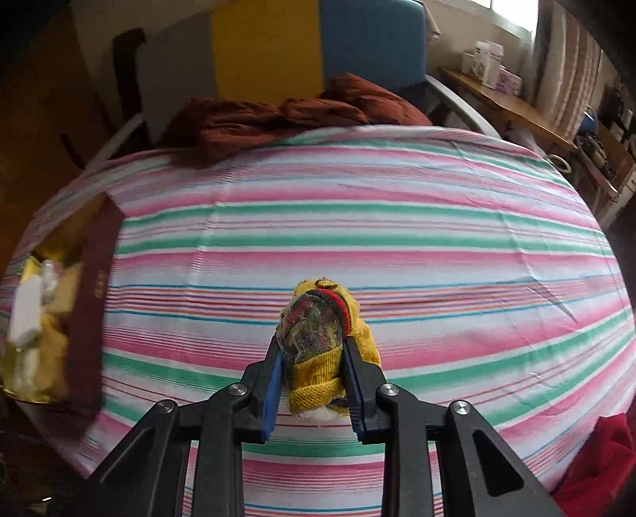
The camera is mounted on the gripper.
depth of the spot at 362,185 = 0.269 m.
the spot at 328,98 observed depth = 0.482 m.
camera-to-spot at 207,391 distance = 0.163 m.
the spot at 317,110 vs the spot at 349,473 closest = The spot at 349,473.
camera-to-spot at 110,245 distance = 0.232 m.
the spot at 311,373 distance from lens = 0.103 m.
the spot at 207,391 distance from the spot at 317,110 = 0.371 m.
